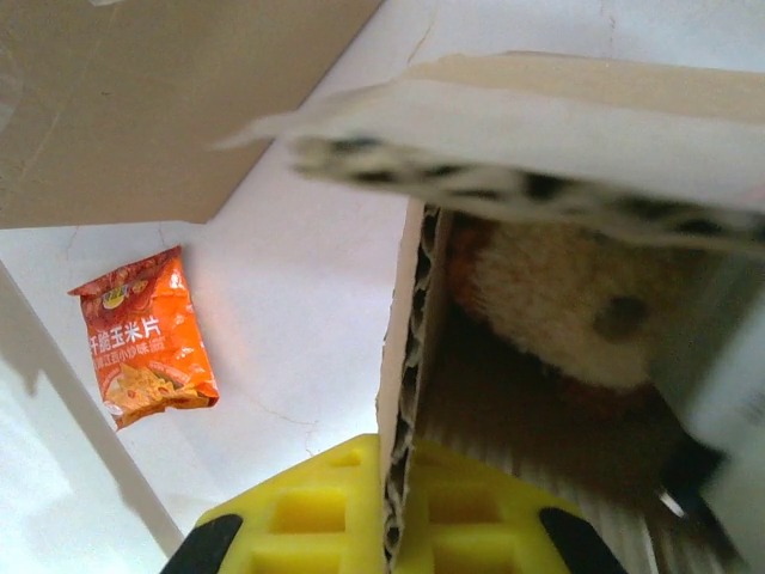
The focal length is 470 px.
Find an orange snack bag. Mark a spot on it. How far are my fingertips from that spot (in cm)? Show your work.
Where the fingertips would meet: pixel (391, 461), depth ~ 9.4 cm
Orange snack bag: pixel (147, 347), depth ~ 38.0 cm
Forward = object depth - fingertip depth = 38.0 - 9.4 = 28.6 cm
Right of the fingertips ~ -19.3 cm
Down from the fingertips ~ 1.5 cm
Distance = sqrt(forward**2 + right**2 + down**2) = sqrt(28.6**2 + (-19.3)**2 + 1.5**2) = 34.5 cm
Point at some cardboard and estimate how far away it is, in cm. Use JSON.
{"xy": [121, 92], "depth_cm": 21.5}
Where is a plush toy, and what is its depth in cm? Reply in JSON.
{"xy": [582, 299], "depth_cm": 16.2}
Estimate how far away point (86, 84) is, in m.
0.198
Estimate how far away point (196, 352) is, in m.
0.388
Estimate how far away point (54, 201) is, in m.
0.241
